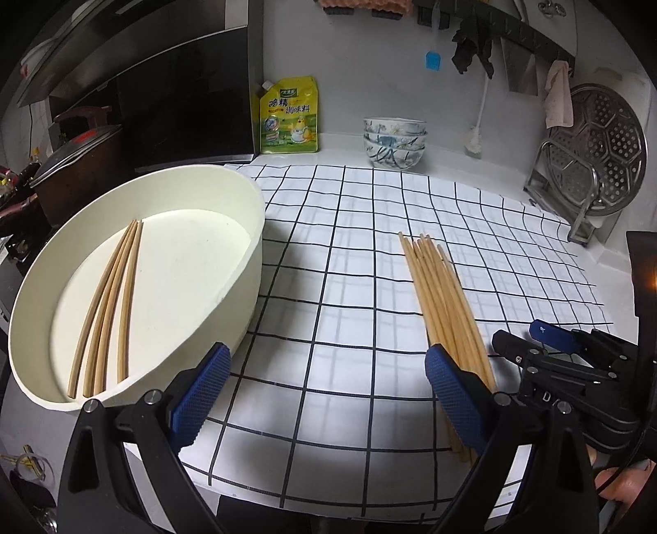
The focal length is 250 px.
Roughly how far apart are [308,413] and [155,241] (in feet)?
0.78

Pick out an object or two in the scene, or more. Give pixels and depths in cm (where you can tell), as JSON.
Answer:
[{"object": "lidded pot", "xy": [78, 164]}, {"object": "yellow seasoning pouch", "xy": [289, 115], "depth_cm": 45.0}, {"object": "rack", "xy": [595, 151]}, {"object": "cream oval container", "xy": [242, 255]}]

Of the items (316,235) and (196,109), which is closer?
(316,235)

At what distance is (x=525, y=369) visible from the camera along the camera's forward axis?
0.368 ft

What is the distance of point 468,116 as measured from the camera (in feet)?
1.34

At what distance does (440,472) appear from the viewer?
115 mm

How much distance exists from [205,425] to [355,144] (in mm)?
546

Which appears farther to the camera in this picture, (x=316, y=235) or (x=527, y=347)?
(x=316, y=235)

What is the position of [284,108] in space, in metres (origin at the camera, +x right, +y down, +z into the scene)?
(-0.092, -0.353, 0.442)

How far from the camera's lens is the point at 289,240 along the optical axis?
276 mm

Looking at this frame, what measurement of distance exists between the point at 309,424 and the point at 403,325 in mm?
111

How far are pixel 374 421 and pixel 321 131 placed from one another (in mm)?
541

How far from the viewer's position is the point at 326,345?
188 millimetres

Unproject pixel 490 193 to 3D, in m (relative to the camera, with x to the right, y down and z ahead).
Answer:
(0.281, -0.142, 0.353)

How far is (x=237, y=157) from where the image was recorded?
0.47m

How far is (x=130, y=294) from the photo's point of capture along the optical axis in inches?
7.09

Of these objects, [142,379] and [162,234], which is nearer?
[142,379]

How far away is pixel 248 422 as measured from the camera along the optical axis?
0.455ft
